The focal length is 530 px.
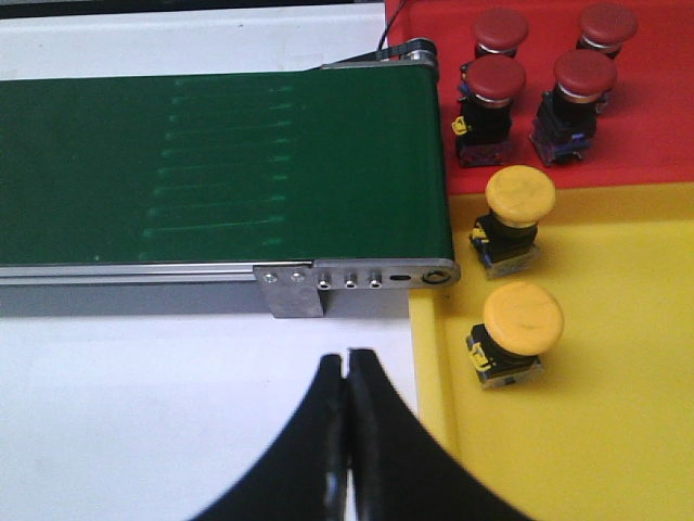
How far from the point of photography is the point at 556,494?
0.29 m

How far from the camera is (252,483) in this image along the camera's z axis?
0.224 ft

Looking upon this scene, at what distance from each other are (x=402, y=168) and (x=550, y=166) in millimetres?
138

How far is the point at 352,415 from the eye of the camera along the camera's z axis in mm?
89

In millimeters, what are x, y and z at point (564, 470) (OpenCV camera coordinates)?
(121, 122, 296)

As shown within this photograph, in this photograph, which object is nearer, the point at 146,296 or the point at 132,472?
the point at 132,472

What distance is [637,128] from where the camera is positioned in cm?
41.0

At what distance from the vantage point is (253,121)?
0.35 meters

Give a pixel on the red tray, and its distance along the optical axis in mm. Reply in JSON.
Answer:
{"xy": [651, 141], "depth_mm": 403}

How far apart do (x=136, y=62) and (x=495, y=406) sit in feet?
1.38

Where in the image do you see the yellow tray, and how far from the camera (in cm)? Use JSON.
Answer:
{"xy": [607, 444], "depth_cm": 30.1}

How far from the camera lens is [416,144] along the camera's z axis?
33.0 centimetres

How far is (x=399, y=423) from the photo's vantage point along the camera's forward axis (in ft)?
0.27

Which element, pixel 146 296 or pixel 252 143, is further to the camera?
pixel 146 296

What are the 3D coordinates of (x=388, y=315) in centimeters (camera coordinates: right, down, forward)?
(3.0, 4.4, 35.2)

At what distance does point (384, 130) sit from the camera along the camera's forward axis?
1.109 ft

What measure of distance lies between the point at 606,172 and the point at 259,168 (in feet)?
0.75

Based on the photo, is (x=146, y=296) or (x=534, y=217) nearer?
(x=534, y=217)

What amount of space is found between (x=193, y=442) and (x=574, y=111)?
318 millimetres
